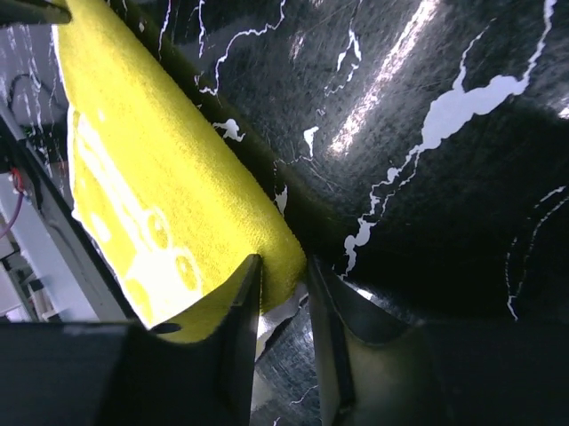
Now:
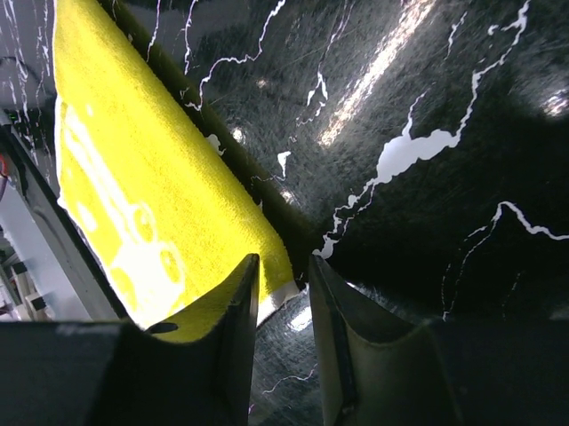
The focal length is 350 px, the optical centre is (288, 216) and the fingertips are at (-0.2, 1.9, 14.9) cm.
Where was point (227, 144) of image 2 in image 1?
[246, 128]
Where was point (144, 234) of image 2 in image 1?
[158, 241]
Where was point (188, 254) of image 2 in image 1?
[204, 258]
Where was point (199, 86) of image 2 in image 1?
[215, 68]
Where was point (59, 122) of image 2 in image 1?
[71, 132]
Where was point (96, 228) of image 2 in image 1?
[110, 238]
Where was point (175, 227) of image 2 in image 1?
[189, 231]
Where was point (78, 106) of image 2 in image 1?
[90, 112]
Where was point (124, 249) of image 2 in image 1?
[138, 259]
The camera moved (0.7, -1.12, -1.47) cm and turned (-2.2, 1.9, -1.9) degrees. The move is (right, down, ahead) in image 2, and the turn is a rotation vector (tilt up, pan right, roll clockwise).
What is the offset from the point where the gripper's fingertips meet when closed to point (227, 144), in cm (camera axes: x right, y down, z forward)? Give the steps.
Match in image 1: (246, 128)
Lens distortion: small
Without the rotation = (246, 128) rotated by (2.2, -1.9, 1.9) degrees = (237, 112)
Disparity in y = 112 − 144 = -32 px
Pixels from centre = 112 − 216 = -104 px
Depth = (focal length × move down − pixels from centre × move ahead) / disparity = (350 × (-1.12) − (-104) × (-1.47)) / (-32) = (-392 − 152.88) / (-32) = -544.88 / (-32) = 17.0 cm
Right of the camera = (x − centre x) × depth / focal length = (227 − 288) × 17.0 / 350 = -3.0 cm
Down from the camera = (y − centre y) × depth / focal length = (144 − 216) × 17.0 / 350 = -3.5 cm
From the fingertips = (right, down, depth) − fingertips = (-3.0, -3.5, 17.0) − (-0.2, 1.9, 14.9) = (-2.8, -5.4, 2.1) cm
Would closing now pinch that exact spot? no
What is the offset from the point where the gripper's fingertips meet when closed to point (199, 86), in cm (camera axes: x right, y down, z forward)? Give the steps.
Match in image 1: (215, 68)
Lens distortion: small
Without the rotation = (215, 68) rotated by (2.2, -1.9, 1.9) degrees = (207, 48)
Disparity in y = 48 − 86 = -38 px
Pixels from centre = 48 − 216 = -168 px
Depth = (focal length × move down − pixels from centre × move ahead) / disparity = (350 × (-1.12) − (-168) × (-1.47)) / (-38) = (-392 − 246.96) / (-38) = -638.96 / (-38) = 16.8 cm
Right of the camera = (x − centre x) × depth / focal length = (199 − 288) × 16.8 / 350 = -4.3 cm
Down from the camera = (y − centre y) × depth / focal length = (86 − 216) × 16.8 / 350 = -6.2 cm
From the fingertips = (right, down, depth) − fingertips = (-4.3, -6.2, 16.8) − (-0.2, 1.9, 14.9) = (-4.1, -8.1, 1.9) cm
Would closing now pinch that exact spot? no
